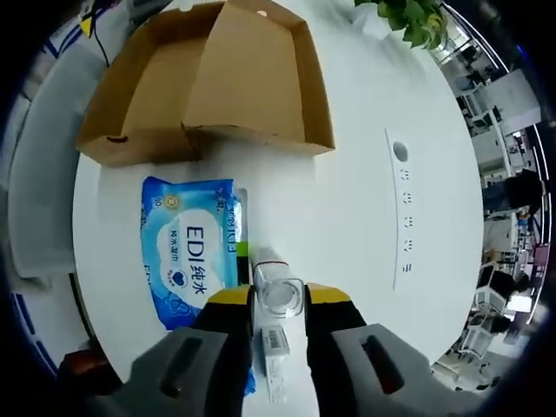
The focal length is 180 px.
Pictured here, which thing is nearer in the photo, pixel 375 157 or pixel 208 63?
pixel 208 63

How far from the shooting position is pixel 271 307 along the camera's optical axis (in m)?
0.103

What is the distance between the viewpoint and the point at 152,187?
0.155m

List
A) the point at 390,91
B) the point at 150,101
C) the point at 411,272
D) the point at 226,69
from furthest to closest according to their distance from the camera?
the point at 390,91
the point at 411,272
the point at 226,69
the point at 150,101

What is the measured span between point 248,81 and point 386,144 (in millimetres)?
244

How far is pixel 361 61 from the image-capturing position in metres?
0.289

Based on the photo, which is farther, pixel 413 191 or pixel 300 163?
pixel 413 191

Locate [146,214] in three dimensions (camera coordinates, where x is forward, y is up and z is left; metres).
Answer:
(0.159, -0.009, 0.142)

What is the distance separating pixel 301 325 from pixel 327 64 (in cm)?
44.7

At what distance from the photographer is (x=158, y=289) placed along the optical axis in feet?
0.524

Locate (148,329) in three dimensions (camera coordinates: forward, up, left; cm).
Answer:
(17.2, -18.6, 19.4)

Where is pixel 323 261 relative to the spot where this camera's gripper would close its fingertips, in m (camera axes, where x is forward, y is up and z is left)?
(0.100, -0.018, -0.048)

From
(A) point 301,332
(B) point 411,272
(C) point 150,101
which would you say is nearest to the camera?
(C) point 150,101

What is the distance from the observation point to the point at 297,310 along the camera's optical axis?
104 mm

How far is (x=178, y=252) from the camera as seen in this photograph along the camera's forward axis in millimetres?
164

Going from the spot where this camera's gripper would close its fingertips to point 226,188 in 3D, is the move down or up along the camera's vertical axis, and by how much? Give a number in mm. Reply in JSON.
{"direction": "up", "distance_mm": 72}

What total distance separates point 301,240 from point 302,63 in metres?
0.270

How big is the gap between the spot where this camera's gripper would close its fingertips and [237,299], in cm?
5.1

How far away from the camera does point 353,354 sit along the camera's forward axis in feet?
0.138

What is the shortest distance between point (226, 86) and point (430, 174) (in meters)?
0.406

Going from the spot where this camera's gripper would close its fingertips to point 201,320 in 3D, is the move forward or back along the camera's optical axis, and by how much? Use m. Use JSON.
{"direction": "back", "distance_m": 0.063}

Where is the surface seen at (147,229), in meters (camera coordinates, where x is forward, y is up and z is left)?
(0.162, -0.027, 0.144)

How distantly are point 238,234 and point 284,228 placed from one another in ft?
0.185

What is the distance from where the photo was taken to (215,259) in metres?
0.170

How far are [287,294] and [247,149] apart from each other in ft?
0.589

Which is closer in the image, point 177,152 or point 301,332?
point 177,152

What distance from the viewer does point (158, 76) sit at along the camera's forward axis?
121mm
